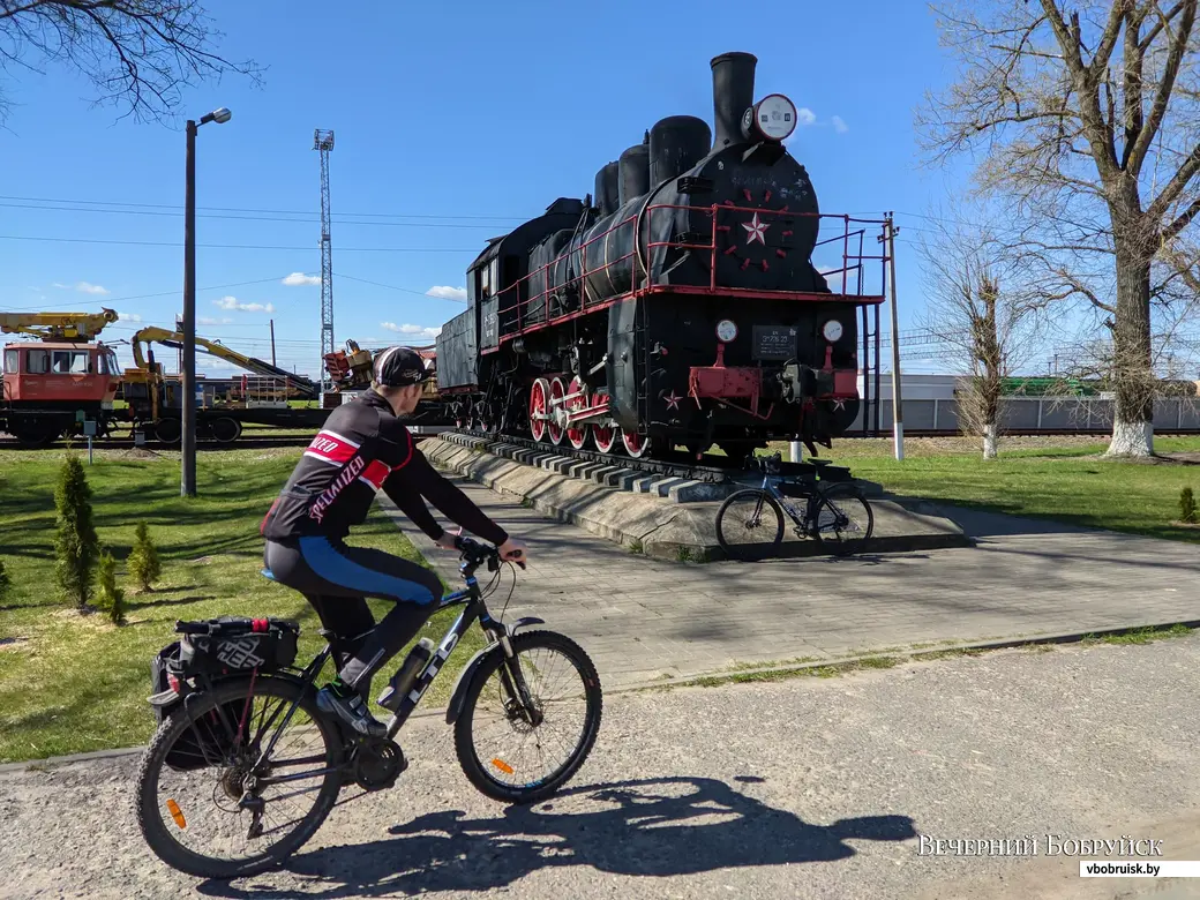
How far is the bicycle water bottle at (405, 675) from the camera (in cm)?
349.6
